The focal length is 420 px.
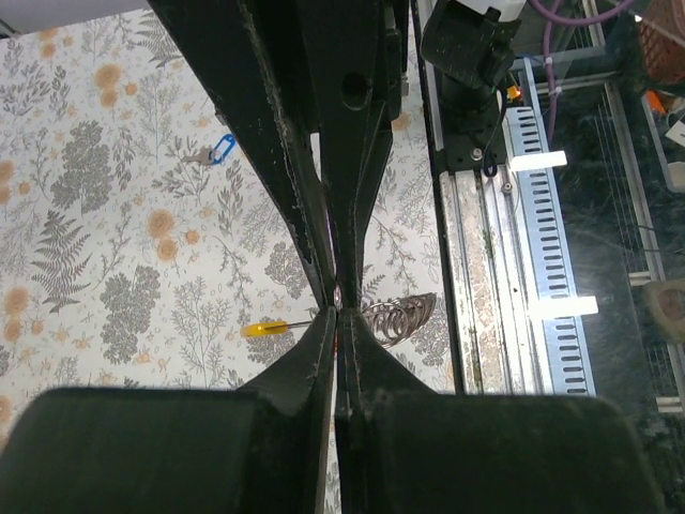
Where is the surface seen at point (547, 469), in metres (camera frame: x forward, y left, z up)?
(0.030, -0.015, -0.015)

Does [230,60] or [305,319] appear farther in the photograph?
[305,319]

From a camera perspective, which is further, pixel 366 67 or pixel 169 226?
pixel 169 226

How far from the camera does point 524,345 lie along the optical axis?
0.446m

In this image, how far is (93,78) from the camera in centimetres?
65.4

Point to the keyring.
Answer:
(401, 317)

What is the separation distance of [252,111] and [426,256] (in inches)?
15.52

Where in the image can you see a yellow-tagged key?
(262,329)

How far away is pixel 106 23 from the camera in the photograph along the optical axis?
2.223 feet

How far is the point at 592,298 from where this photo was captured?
0.444 m

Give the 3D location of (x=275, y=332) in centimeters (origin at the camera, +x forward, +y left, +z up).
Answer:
(49.3, 8.2, -8.3)

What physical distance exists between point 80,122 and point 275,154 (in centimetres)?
67.1

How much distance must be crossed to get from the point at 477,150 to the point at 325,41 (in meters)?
0.432

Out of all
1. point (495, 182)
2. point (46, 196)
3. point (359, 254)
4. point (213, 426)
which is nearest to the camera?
point (213, 426)

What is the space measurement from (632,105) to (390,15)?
0.493 metres

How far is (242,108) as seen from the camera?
0.375 feet

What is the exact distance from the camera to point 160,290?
1.782ft

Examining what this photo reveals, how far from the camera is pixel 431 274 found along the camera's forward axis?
48.3cm

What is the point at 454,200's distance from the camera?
0.498 metres
